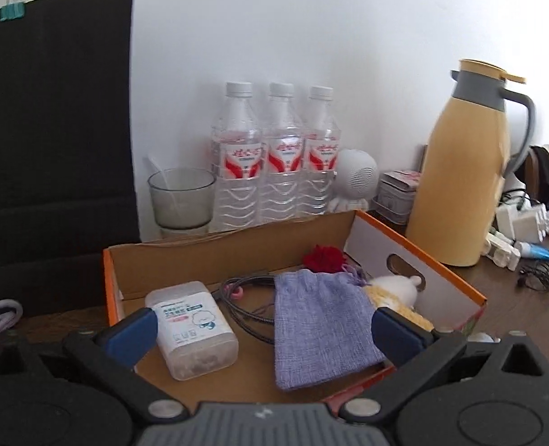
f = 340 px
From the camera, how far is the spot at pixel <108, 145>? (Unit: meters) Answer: The spot at pixel <108, 145> sits about 0.281 meters away.
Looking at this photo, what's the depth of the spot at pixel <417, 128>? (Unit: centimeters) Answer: Roughly 63.1 centimeters.
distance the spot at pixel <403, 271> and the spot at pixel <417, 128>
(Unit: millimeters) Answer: Close to 372 millimeters.
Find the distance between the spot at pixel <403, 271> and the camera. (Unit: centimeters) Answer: Estimated at 39.6 centimeters.
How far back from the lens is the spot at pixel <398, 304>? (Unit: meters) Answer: Around 0.306 meters.
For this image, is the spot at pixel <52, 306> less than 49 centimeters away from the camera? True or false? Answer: true
